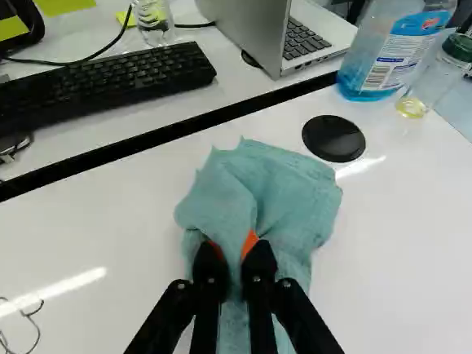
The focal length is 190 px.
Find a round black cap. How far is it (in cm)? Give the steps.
Location: (333, 139)
Edge pixels: (302, 139), (364, 139)
Span in pixels = 364 - 302 = 62 px
Actual span: about 9.1 cm
Distance from the camera = focal length * actual span / span in pixels = 190 * 9.1 / 62 = 27.9 cm
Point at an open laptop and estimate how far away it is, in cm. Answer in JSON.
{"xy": [263, 32], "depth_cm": 29.5}
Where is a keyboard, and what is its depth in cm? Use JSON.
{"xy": [88, 92], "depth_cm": 28.1}
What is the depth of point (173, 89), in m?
0.313
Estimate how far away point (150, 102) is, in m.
0.315
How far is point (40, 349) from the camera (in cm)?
17.5
